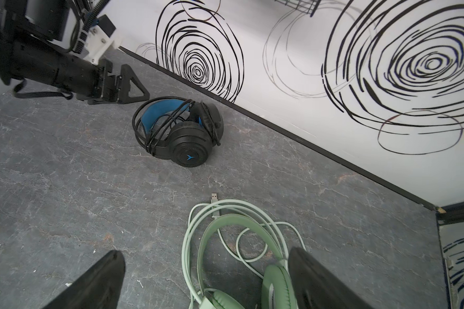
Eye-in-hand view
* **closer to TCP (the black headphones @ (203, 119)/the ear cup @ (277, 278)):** the ear cup
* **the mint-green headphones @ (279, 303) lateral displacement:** 4.1 in to the right
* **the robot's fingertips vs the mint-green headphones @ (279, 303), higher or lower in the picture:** higher
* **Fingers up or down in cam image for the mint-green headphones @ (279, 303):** down
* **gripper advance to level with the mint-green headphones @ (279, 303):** 2.8 in
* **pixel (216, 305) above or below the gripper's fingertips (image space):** below
